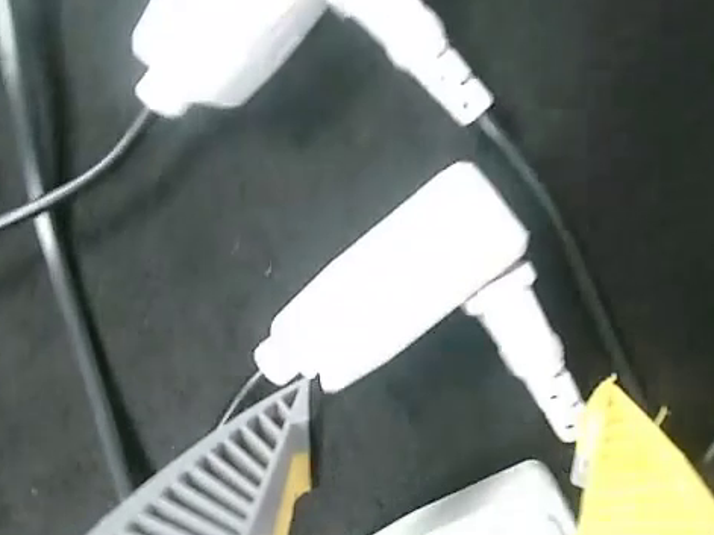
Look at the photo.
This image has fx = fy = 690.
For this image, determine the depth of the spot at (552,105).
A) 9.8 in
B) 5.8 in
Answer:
B) 5.8 in
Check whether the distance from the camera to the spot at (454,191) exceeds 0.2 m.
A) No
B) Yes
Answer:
A) No
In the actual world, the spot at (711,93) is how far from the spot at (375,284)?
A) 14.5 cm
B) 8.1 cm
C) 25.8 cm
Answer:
B) 8.1 cm
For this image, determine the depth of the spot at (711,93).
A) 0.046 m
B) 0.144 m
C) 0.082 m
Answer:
B) 0.144 m
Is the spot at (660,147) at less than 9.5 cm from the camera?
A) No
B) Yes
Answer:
A) No
